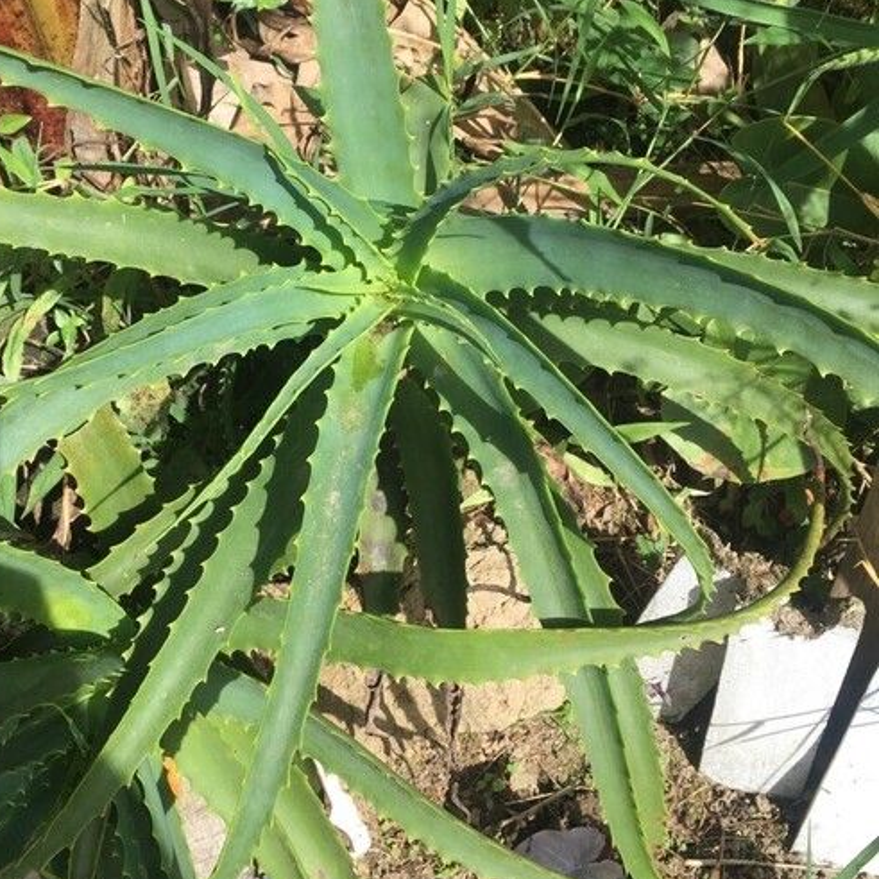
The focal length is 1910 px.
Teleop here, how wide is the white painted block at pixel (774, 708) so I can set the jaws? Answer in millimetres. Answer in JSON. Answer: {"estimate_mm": 89}
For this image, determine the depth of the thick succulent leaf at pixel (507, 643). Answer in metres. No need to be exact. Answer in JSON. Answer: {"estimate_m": 1.23}
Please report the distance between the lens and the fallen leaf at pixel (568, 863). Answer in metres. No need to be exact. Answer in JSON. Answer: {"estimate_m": 1.48}
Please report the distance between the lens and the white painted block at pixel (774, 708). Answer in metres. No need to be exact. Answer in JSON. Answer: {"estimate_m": 1.50}
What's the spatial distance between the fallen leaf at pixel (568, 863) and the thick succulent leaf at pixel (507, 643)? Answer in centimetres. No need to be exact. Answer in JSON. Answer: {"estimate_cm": 33}
